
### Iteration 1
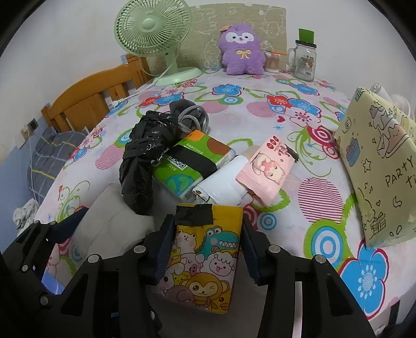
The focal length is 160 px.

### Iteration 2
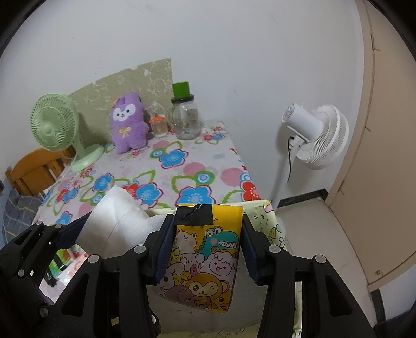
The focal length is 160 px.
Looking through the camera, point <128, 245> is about 10.6 cm away.
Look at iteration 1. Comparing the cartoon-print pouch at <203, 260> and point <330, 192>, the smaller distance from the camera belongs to the cartoon-print pouch at <203, 260>.
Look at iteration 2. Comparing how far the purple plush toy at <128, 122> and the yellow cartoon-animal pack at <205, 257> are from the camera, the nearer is the yellow cartoon-animal pack.
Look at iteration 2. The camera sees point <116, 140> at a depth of 48.3 cm.
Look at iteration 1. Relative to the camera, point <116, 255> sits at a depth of 10.0 cm.
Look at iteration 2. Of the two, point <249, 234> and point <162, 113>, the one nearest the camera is point <249, 234>.
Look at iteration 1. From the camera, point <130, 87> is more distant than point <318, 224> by 47.8 cm.
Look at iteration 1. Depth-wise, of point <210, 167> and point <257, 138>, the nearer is point <210, 167>.
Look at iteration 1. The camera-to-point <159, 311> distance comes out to 8.8 cm.
